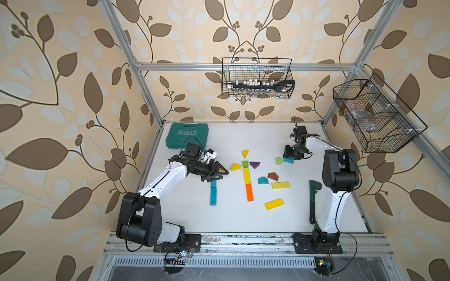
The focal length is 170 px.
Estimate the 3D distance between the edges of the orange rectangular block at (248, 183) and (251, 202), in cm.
9.4
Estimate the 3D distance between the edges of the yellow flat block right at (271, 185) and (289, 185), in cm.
9.2
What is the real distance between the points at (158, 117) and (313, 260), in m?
1.19
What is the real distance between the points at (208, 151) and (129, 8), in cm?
71.9
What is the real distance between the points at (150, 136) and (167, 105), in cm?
23.9
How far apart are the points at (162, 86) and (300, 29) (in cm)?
80.7
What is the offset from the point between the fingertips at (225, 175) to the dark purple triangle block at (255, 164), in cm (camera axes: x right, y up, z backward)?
16.6, 2.4, -17.6
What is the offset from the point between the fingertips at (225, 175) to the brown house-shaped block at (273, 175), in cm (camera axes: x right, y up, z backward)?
25.7, -2.9, -13.2
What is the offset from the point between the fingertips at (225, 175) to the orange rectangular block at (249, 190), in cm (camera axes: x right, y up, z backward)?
12.4, -9.8, -9.8
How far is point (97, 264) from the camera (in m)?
0.71
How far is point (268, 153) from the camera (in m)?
1.05
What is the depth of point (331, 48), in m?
0.87
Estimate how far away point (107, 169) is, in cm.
74.8
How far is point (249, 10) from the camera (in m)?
0.76
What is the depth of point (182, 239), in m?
0.68
